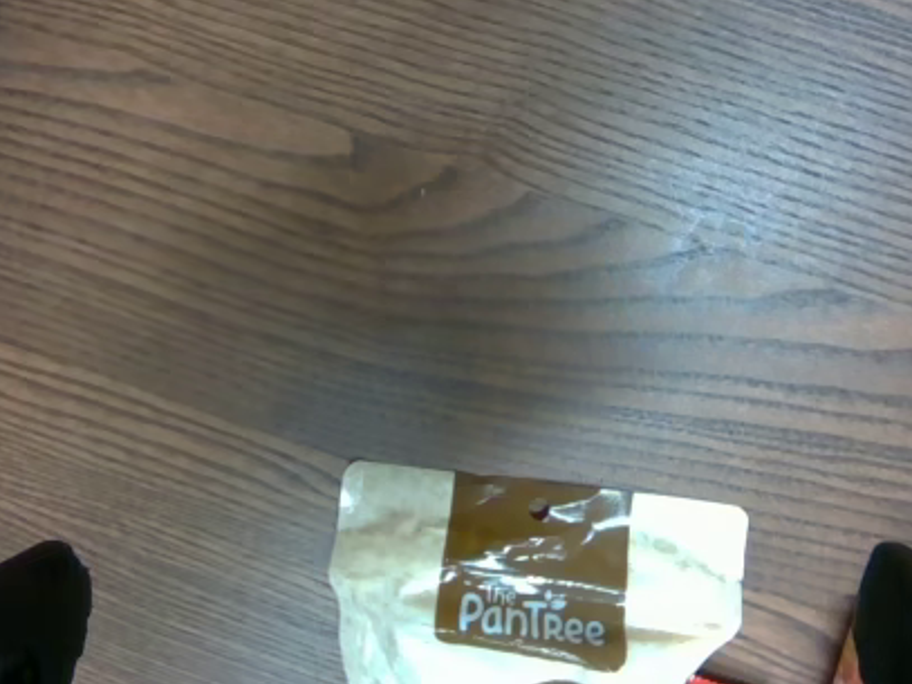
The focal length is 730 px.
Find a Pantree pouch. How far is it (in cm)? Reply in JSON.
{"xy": [538, 595], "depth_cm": 27.1}
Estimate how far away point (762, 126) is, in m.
0.253
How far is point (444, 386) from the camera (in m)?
0.281
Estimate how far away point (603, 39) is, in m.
0.253
